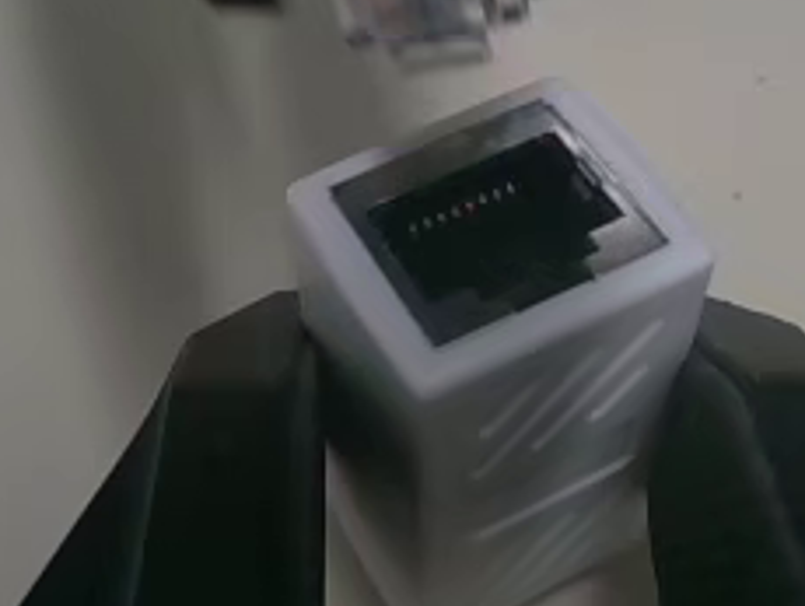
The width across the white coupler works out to 2.3 cm.
